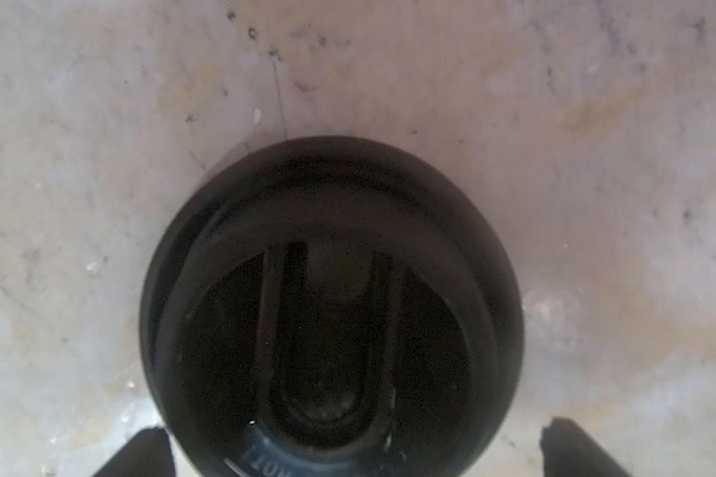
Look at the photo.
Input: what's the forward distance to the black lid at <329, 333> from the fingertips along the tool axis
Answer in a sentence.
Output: The fingertips would come level with the black lid at <329, 333> after a forward move of 2.1cm.
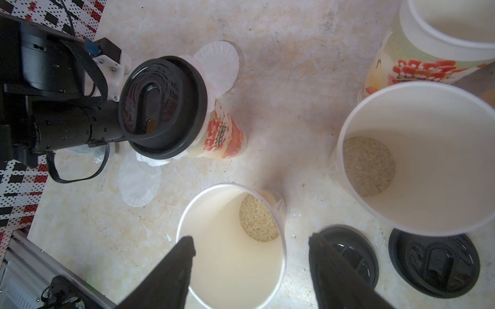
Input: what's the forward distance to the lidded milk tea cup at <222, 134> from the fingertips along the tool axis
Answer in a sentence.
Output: The fingertips would come level with the lidded milk tea cup at <222, 134> after a forward move of 13.2cm.
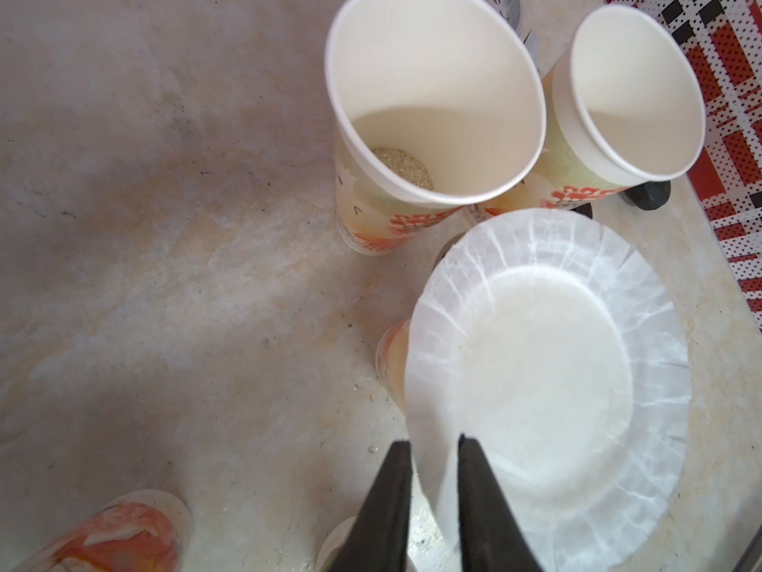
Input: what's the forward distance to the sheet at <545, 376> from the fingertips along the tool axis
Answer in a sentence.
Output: The fingertips would come level with the sheet at <545, 376> after a forward move of 3.3cm.
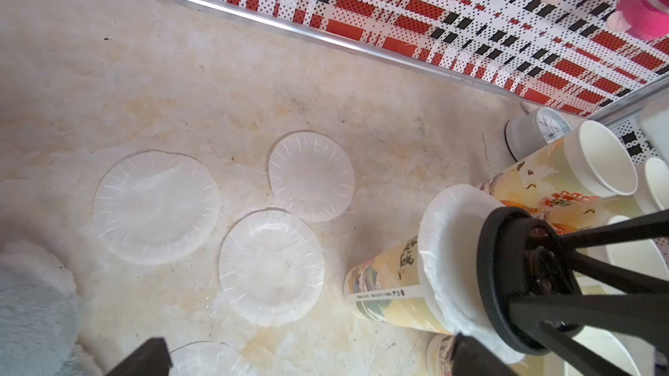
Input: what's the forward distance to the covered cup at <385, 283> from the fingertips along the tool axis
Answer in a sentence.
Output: The fingertips would come level with the covered cup at <385, 283> after a forward move of 14.0cm.
